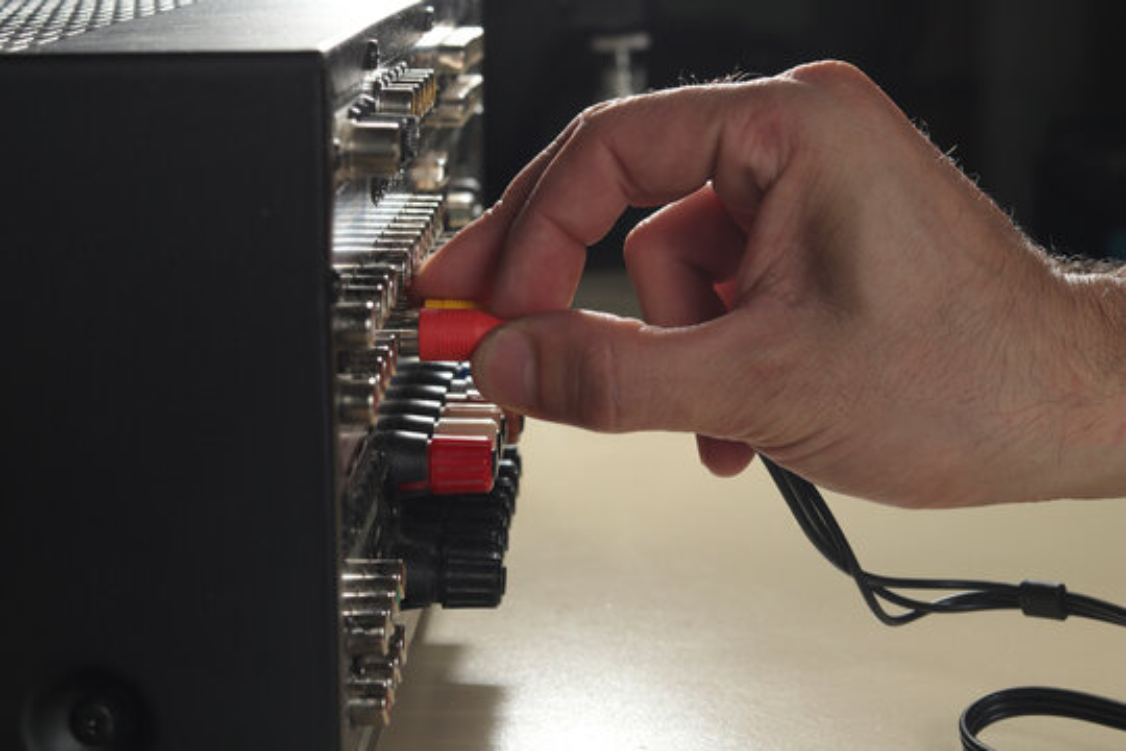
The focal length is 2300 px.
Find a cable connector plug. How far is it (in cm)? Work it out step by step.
Position in the image: (443, 332)
Edges: (399, 334), (503, 322)
Size in pixels = sqrt((503 - 399)^2 + (334 - 322)^2) = 105 px
Real size: about 2.3 cm
Depth = focal length * real size / size in pixels = 2300 * 2.3 / 105 = 50.4 cm
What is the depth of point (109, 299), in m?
0.43
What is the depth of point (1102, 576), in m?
0.69
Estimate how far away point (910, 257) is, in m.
0.50
